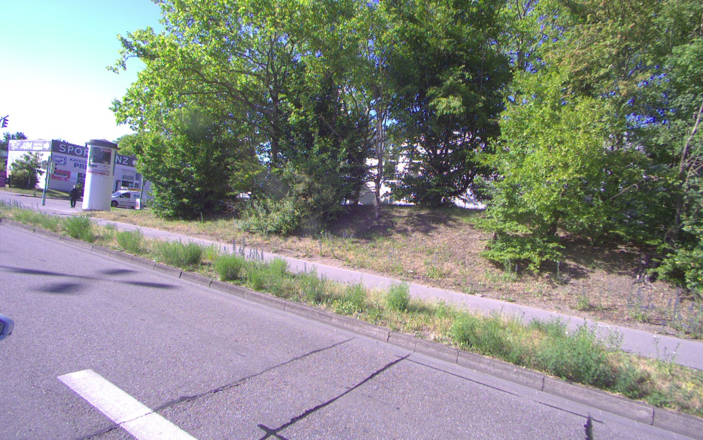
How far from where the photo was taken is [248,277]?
23.1 feet

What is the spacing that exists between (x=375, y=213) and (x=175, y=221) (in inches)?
379

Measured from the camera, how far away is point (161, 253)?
338 inches

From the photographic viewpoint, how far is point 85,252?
9707 mm

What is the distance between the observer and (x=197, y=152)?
16715 mm

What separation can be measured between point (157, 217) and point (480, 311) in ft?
55.2

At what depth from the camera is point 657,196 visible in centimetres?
861

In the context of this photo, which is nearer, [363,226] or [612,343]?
[612,343]

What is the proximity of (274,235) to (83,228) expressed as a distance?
19.6 ft

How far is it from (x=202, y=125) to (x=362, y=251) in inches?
374

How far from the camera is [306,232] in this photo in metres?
14.1

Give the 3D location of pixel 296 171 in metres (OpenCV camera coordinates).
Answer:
(-2.38, -2.37, 15.15)

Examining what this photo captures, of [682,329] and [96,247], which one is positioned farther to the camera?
[96,247]

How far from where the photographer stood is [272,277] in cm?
687

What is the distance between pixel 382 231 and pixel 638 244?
7.77 metres

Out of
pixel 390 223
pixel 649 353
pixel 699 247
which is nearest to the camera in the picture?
pixel 649 353

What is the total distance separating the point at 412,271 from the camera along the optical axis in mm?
10085

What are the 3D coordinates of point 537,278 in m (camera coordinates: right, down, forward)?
(4.82, 1.23, 9.45)

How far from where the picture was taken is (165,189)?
666 inches

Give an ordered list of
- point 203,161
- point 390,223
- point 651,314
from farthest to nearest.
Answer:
point 203,161 > point 390,223 > point 651,314

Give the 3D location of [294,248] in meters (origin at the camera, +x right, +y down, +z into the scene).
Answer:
(-2.04, 0.63, 12.48)

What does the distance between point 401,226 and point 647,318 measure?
780 cm

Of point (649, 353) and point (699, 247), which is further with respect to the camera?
point (699, 247)
